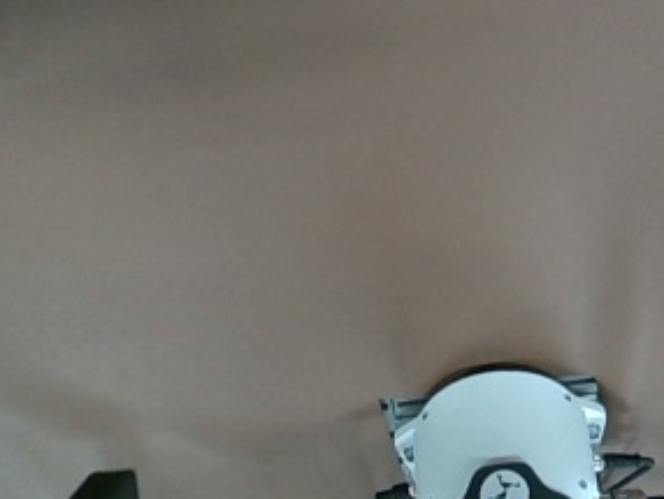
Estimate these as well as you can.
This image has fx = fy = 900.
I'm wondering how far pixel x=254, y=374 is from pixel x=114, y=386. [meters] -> Close to 0.118 meters.
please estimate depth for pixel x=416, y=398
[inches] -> Close to 31.5 inches.
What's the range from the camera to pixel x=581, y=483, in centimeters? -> Estimated at 72.0 centimeters.
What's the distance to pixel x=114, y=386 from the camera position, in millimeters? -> Maybe 804 millimeters.
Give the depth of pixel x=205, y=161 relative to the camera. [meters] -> Roughly 0.644 meters from the viewpoint.
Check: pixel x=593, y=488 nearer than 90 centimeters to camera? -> yep
